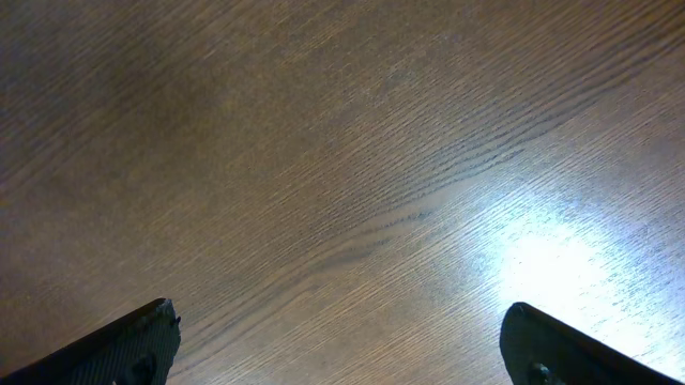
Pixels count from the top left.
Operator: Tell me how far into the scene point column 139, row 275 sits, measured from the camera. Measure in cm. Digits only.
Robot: 24.6
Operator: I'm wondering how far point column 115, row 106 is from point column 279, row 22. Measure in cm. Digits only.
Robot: 12.0
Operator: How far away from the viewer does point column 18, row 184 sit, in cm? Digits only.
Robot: 23.2
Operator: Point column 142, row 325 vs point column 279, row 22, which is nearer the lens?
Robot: point column 142, row 325
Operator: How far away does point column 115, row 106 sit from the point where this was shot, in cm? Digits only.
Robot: 22.5
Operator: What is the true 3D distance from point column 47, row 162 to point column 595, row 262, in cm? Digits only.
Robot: 39.5
